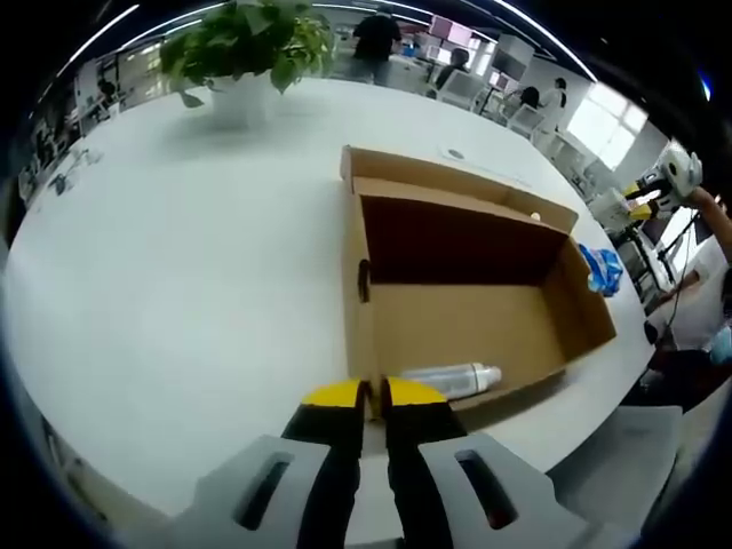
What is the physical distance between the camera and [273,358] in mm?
179

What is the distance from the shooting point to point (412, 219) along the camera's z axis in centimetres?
20.1

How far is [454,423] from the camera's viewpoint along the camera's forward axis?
0.07 metres

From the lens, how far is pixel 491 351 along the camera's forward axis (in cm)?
22.3

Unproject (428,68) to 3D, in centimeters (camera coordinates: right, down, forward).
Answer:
(64.7, -246.3, 208.3)

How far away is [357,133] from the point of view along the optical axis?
437 mm

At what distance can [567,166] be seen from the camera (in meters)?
3.13

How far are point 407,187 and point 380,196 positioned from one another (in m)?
0.16

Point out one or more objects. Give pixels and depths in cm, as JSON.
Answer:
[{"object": "tube", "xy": [448, 379], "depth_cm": 17.1}]

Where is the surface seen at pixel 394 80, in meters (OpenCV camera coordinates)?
(0.225, -2.223, 2.149)

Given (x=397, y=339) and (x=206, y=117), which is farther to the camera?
(x=206, y=117)

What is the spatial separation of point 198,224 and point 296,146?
22.0cm

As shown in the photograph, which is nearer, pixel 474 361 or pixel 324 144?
pixel 474 361

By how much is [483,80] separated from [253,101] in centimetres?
255.6

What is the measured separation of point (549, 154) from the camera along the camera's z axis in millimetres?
3340

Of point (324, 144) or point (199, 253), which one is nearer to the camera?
point (199, 253)

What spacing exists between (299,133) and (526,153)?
33.45 inches

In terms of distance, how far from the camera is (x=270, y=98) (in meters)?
0.37
